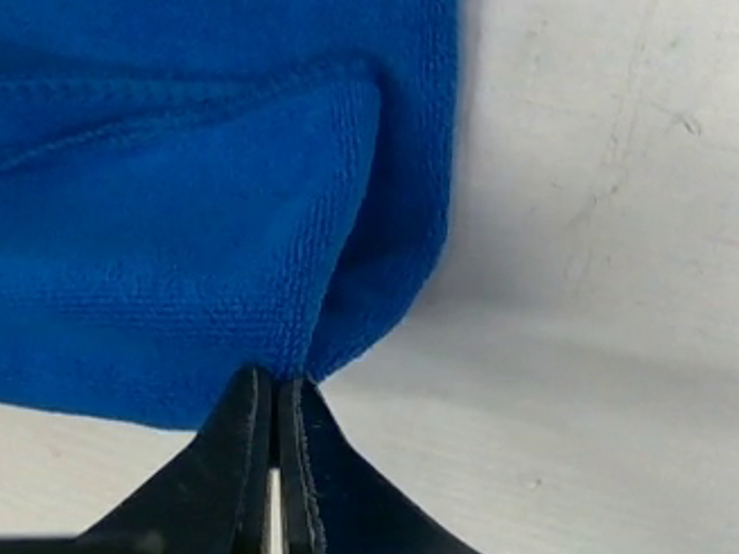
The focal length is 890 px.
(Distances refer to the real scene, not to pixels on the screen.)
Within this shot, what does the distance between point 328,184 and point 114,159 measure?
5.3cm

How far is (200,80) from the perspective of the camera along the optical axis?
184mm

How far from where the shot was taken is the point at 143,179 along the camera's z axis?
6.96 inches

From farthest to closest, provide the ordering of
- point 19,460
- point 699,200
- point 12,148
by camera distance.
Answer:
point 19,460
point 12,148
point 699,200

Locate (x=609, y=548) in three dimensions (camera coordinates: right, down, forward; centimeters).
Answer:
(5.2, 5.9, 19.9)

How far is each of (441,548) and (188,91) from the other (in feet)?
0.424

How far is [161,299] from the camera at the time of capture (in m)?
0.152

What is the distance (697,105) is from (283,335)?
8.4cm

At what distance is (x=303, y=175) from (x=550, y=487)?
9.0 cm

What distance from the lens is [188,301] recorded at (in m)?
0.150

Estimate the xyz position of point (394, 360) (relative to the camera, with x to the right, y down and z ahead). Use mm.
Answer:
(5, 19, 200)

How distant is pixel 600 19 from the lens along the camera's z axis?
0.534 feet

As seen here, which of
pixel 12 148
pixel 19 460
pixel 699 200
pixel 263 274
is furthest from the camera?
pixel 19 460

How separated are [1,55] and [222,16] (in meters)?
0.059

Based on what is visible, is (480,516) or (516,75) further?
(480,516)

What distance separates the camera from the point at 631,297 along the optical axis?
0.585ft

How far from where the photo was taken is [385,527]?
0.083m

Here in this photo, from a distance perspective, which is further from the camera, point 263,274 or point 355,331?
point 355,331

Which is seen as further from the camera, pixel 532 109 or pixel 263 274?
pixel 532 109

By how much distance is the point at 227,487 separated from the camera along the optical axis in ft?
0.303

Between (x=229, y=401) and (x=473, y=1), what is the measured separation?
90mm

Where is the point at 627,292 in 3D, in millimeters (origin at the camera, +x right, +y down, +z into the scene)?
(50, 3, 178)

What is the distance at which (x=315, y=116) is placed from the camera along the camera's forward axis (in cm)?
16.8
